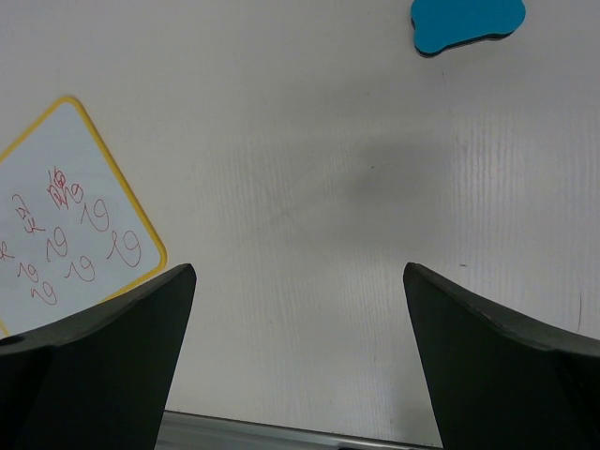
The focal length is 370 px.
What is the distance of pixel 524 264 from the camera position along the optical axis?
11.42 inches

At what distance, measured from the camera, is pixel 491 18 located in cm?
25.0

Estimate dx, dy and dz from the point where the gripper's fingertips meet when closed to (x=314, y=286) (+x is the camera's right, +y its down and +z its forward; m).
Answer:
(0.014, 0.036, 0.198)

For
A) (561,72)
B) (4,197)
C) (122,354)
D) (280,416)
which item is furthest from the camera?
(4,197)

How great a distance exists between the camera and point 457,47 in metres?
0.272

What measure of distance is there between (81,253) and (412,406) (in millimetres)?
397

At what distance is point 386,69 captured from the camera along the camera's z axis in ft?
0.951

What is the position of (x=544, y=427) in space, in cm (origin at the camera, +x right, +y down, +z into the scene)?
(4.5, 3.7, 6.8)

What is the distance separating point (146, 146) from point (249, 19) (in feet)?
0.523

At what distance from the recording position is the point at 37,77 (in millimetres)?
393

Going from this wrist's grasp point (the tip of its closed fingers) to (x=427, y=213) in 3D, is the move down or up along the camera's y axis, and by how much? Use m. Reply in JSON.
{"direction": "up", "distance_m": 0.031}

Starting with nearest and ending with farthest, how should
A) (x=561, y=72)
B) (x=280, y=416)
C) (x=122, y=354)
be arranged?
1. (x=122, y=354)
2. (x=561, y=72)
3. (x=280, y=416)

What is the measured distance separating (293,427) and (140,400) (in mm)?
332

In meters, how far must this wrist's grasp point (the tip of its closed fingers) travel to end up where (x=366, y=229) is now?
0.183

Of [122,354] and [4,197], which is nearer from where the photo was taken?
[122,354]

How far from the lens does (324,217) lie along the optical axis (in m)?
0.331

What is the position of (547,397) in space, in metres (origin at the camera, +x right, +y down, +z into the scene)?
(0.044, 0.030, 0.064)

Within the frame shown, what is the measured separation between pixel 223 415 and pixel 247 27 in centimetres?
40.2

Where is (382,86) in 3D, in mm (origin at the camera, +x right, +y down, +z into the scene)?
(66, -115, 294)

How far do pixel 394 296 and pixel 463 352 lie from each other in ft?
0.769

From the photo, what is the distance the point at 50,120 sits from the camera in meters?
0.399

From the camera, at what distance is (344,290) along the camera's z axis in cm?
33.9

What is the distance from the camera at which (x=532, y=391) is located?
6.9 cm

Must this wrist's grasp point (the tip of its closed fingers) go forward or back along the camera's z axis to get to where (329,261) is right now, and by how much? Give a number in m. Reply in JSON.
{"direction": "forward", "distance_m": 0.188}

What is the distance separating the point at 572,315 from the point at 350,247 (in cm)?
18.4

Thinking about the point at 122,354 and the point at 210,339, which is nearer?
the point at 122,354

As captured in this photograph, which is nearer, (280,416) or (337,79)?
(337,79)
